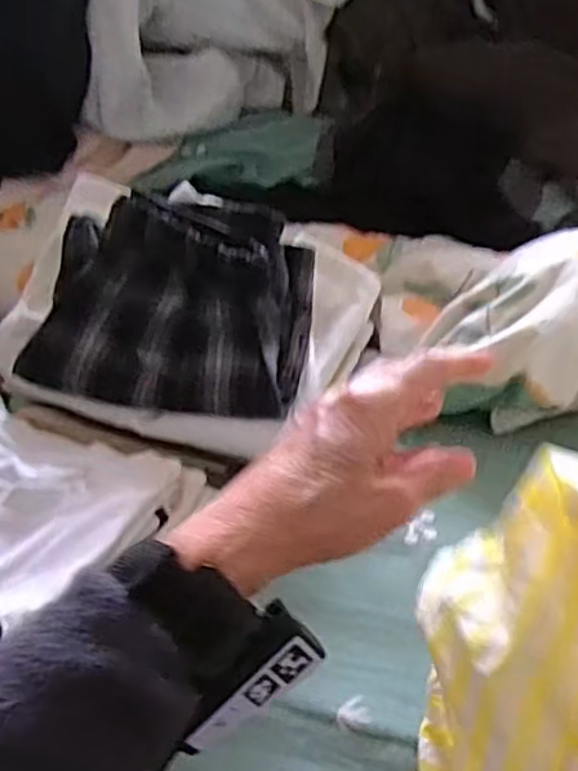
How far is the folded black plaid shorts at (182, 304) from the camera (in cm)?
57.2
